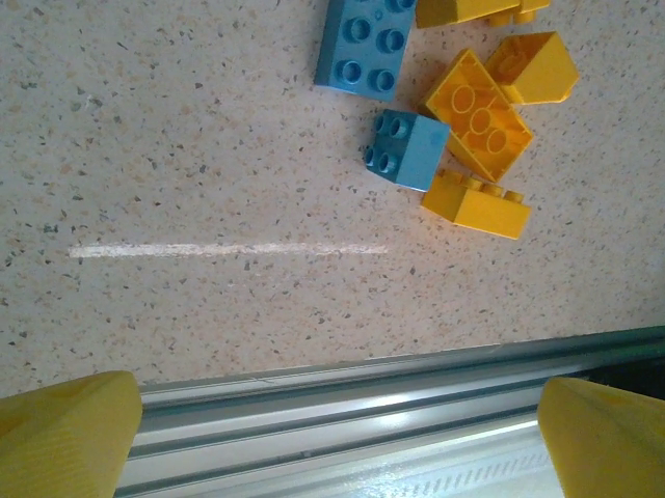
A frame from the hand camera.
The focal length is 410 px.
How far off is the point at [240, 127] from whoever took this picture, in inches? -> 7.1
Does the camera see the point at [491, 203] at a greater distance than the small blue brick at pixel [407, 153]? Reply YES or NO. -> YES
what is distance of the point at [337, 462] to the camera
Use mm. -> 289
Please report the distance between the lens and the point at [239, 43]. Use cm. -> 16.7
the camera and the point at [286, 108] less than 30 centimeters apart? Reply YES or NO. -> YES
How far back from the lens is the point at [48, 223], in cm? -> 16.8
